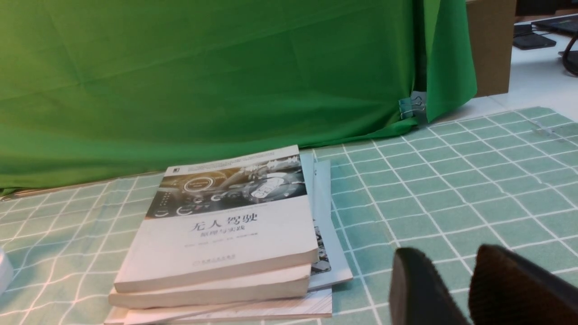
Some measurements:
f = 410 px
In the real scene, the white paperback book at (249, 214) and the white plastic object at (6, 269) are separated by 27.7cm, point to point.
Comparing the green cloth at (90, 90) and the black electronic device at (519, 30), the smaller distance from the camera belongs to the green cloth.
